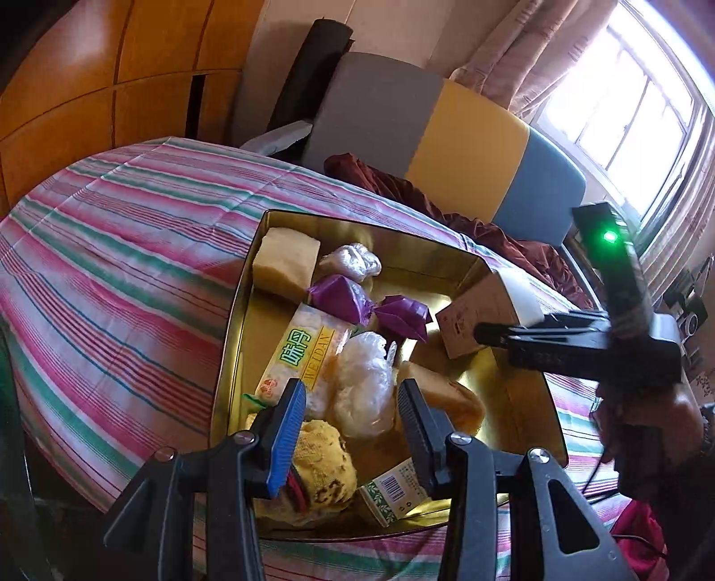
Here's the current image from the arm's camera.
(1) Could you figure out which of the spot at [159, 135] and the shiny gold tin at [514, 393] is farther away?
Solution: The spot at [159, 135]
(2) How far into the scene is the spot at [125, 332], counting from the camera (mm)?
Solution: 177 millimetres
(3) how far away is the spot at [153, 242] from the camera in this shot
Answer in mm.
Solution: 249 millimetres
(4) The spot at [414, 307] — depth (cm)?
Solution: 23.9 centimetres
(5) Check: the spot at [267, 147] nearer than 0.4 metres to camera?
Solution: Nope
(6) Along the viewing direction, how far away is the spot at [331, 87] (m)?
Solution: 0.727 metres
